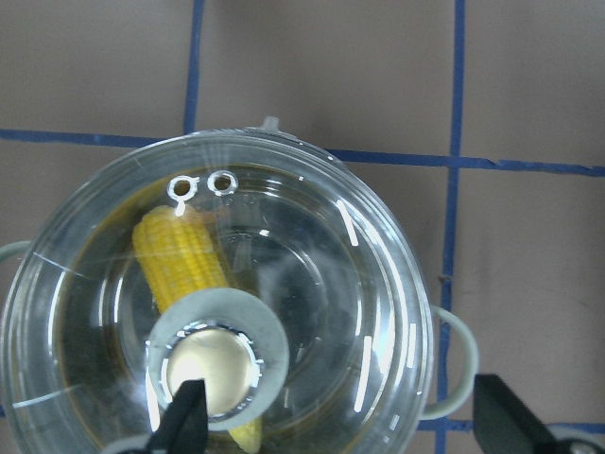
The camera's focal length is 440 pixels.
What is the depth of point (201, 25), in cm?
39.3
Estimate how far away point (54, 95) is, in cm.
38.5
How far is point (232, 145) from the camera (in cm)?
26.1
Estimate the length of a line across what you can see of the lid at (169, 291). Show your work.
Physical span ≈ 23.8 cm
Edge pixels: (11, 291), (424, 291)
Span in pixels = 424 − 11 = 413 px
